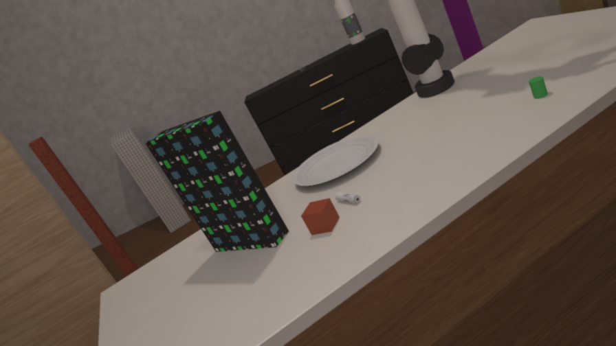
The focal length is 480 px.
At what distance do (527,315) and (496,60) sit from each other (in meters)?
0.798

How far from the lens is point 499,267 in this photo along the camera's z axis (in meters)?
1.763

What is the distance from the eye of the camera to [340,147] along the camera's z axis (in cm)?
129.6

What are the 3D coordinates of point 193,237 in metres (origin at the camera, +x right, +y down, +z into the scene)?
(-0.296, 0.168, 1.248)

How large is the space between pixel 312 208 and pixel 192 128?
0.278 metres

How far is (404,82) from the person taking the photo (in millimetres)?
2760

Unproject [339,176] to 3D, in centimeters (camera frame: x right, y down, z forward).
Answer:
(7.6, 0.7, 115.5)

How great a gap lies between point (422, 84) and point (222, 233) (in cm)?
71.6

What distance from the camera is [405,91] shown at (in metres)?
2.778

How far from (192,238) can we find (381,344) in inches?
32.98

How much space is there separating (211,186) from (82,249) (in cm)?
115.3

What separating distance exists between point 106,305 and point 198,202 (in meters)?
0.356

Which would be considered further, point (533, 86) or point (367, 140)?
point (367, 140)

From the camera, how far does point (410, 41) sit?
4.311 feet

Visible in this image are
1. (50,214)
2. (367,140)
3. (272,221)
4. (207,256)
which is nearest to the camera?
(272,221)

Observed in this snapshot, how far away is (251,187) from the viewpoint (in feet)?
3.143

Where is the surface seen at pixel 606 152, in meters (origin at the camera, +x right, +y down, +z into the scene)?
(1.278, -0.087, 2.071)

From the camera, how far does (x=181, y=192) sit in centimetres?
104.0

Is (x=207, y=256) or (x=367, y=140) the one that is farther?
(x=367, y=140)

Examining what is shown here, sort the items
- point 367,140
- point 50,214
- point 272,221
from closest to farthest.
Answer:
point 272,221, point 367,140, point 50,214

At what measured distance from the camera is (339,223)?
95.1cm
